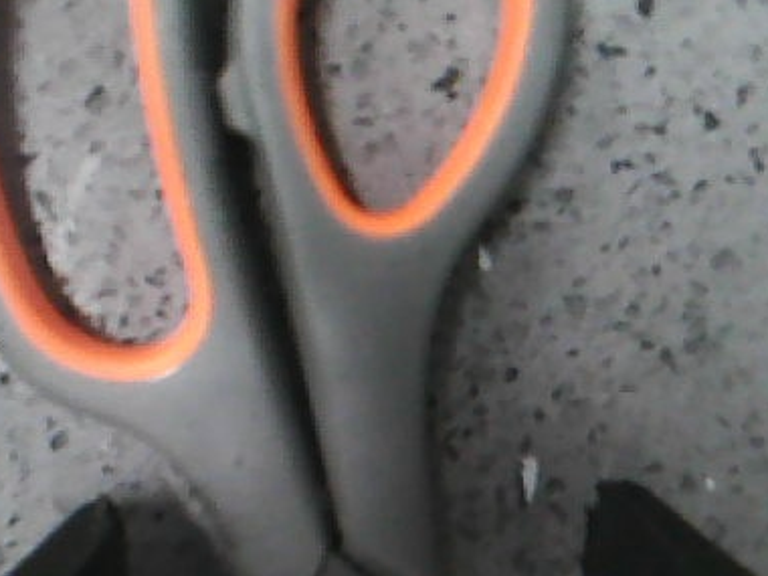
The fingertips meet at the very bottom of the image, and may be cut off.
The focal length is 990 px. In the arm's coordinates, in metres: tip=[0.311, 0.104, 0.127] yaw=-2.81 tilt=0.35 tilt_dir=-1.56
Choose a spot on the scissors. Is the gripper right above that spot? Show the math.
Scissors: pixel (312, 480)
Spot straight below the gripper: (366, 551)
Offset right in the image ≈ -0.007 m
Offset up in the image ≈ 0.010 m
Image right, in the arm's axes = (cos(yaw), sin(yaw)) = (cos(-2.81), sin(-2.81)) = (-0.946, -0.326)
Image up, in the arm's axes = (-sin(yaw), cos(yaw)) = (0.326, -0.946)
Move = offset right × image right + offset up × image up = -0.007 × (-0.946, -0.326) + 0.010 × (0.326, -0.946) = (0.010, -0.007) m
Goal = tip + move = (0.311, 0.104) + (0.010, -0.007) = (0.321, 0.097) m
Distance to move = √(0.010² + (-0.007)²) = 0.012 m
Lined up (within 0.02 m)? 0.012 < 0.02, so yes
